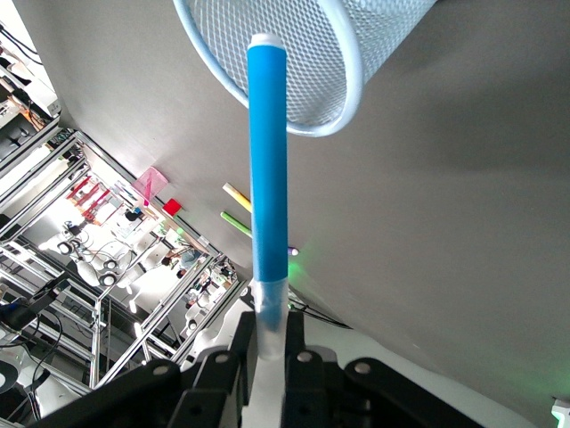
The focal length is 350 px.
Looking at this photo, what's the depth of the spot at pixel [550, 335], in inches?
About 14.3 in

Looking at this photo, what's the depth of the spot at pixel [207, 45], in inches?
About 6.2 in

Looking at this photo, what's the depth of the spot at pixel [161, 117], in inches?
About 25.3 in

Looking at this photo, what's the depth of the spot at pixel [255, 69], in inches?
About 4.6 in

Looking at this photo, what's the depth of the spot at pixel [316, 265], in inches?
About 30.3 in

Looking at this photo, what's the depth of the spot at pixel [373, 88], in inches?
About 10.0 in

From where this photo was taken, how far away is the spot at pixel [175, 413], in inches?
About 3.4 in

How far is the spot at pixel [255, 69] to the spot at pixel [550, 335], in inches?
About 16.6 in

